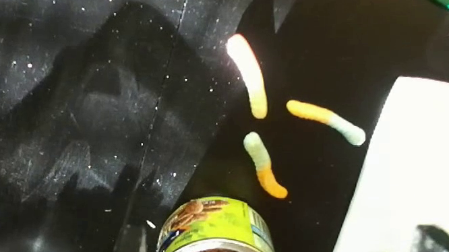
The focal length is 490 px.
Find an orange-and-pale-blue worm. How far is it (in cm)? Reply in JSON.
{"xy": [255, 147], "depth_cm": 33.3}
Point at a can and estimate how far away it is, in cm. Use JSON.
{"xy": [213, 223], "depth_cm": 31.0}
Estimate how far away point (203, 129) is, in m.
0.332
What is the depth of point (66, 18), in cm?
30.8
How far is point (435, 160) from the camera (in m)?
0.334
